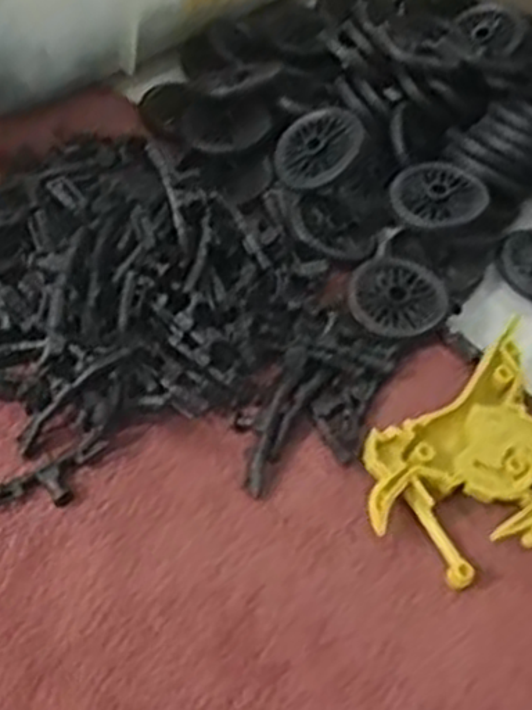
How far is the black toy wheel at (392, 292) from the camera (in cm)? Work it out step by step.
Edge pixels: (346, 299), (450, 299)
True size ≈ 3.9 cm
Size in pixels = 450 − 346 = 104 px
Focal length ≈ 970 px
Distance = focal length × true size / size in pixels = 970 × 3.9 / 104 = 36.4 cm
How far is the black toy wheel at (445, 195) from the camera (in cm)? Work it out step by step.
Edge pixels: (389, 195), (490, 195)
True size ≈ 4.0 cm
Size in pixels = 490 − 389 = 101 px
Distance = focal length × true size / size in pixels = 970 × 4.0 / 101 = 38.4 cm
